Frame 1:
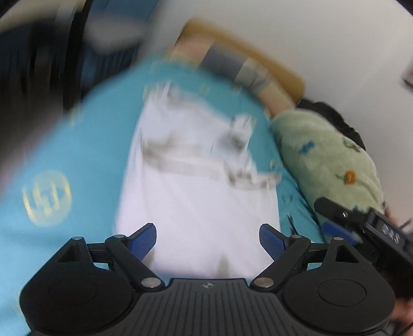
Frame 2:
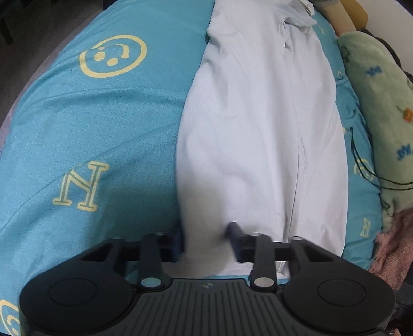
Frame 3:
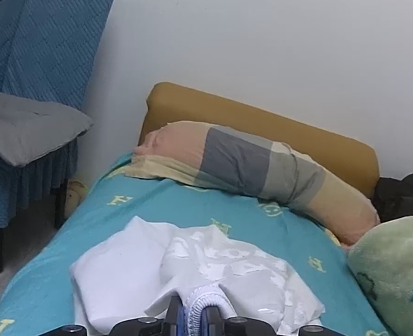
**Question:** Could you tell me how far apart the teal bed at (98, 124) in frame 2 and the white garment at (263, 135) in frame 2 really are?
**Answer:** 0.152 m

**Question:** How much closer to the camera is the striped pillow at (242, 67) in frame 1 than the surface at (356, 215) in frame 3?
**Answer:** 0.112 m

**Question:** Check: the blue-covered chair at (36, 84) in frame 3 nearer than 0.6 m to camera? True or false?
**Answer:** false

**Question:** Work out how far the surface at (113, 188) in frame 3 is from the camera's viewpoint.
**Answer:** 0.660 m

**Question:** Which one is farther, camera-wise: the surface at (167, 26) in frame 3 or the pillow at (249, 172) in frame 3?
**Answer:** the surface at (167, 26) in frame 3

